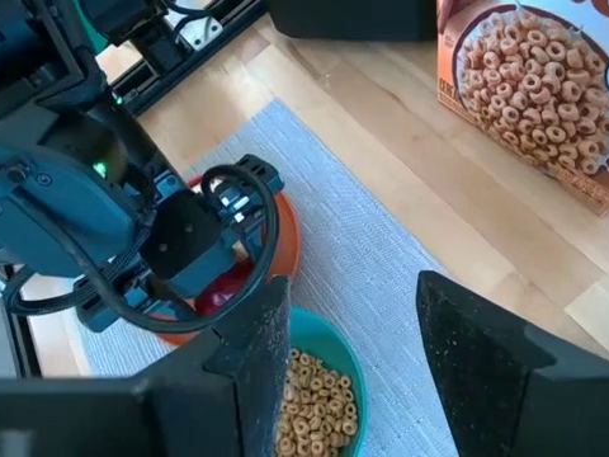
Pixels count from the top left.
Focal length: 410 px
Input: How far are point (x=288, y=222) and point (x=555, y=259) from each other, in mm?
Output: 242 mm
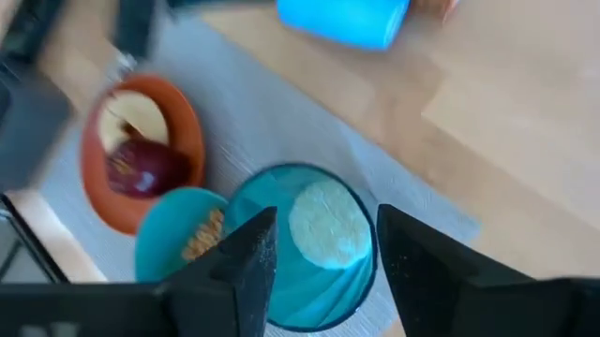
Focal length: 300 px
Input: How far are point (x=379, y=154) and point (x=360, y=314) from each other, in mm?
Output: 158 mm
